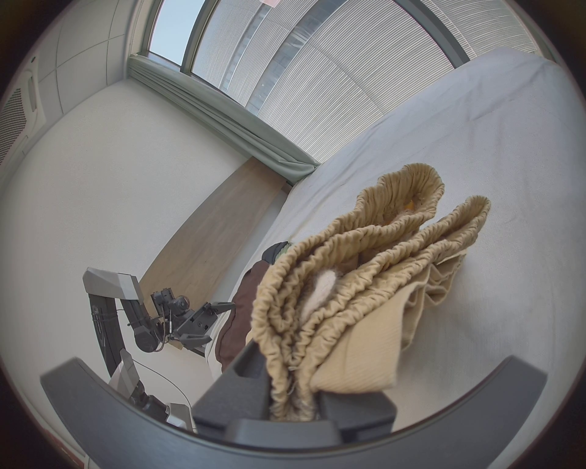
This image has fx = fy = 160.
I'm wondering how far the surface at x=415, y=124 is from the surface at x=214, y=365. In cm, please.
About 117.9cm
how far the surface at x=253, y=208 from the surface at x=159, y=239
In cm, please.
About 67.6cm
The surface at x=226, y=169 and the surface at x=415, y=124: which of them is farther from the lens?
The surface at x=226, y=169
From where this photo was taken, how far away is the surface at x=399, y=120, in cm?
About 52.6cm
Give me the range from the camera to the surface at x=253, y=208. In cm, please.
About 116.6cm
How much distance separates the camera from the surface at x=260, y=163, in cm?
About 132.6cm
Any idea how far the surface at x=399, y=120 is from the surface at x=226, y=169, in cm?
About 120.5cm
Could you estimate how far the surface at x=159, y=239 is from the camera, in cm?
About 77.8cm
